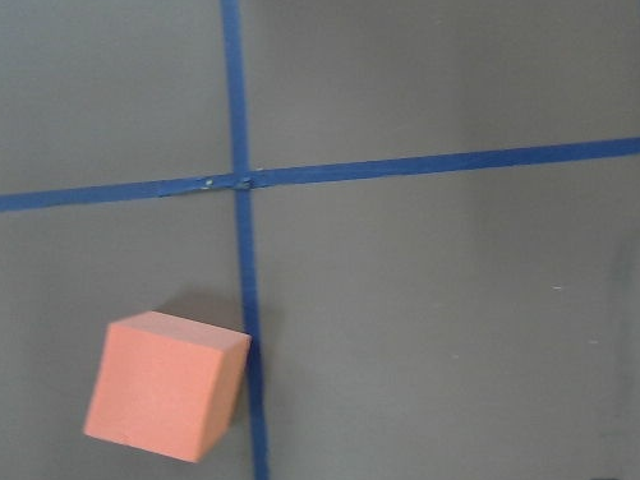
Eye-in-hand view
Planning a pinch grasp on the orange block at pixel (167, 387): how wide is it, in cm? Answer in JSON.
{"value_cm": 7.9}
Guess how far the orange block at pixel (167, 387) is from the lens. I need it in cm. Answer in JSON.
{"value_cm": 29.9}
